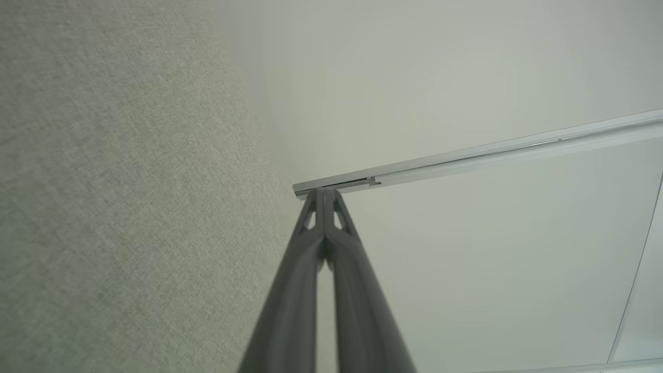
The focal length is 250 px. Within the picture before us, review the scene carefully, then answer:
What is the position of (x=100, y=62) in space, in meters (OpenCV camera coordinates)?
(-0.147, -0.073, 0.154)

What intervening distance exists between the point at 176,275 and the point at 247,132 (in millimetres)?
189

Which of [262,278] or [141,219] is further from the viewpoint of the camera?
[262,278]

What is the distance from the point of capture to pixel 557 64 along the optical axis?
559mm

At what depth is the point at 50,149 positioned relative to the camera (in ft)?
0.397

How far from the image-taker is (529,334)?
0.893 meters

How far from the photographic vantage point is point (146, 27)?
0.196 metres

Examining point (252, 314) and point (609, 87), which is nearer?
point (252, 314)

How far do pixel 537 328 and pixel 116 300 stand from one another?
1.222m

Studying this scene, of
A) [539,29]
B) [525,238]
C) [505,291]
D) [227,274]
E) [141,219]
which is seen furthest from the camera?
[505,291]

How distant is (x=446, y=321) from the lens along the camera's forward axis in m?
0.965

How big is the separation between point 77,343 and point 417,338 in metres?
1.198

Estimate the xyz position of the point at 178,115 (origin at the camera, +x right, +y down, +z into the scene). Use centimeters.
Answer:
(-12.7, -5.1, 20.9)

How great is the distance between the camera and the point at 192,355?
0.174 m

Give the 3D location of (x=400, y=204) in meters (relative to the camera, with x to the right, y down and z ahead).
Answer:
(0.212, 0.085, 0.775)

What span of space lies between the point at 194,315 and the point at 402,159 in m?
0.626

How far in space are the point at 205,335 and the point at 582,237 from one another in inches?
37.28

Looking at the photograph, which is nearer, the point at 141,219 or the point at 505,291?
the point at 141,219

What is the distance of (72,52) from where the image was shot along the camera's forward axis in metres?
0.138

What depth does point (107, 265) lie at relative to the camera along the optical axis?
0.446ft

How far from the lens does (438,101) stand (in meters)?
0.629

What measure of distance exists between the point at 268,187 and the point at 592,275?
999 mm

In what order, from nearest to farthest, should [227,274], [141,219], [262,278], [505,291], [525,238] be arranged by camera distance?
[141,219] < [227,274] < [262,278] < [525,238] < [505,291]
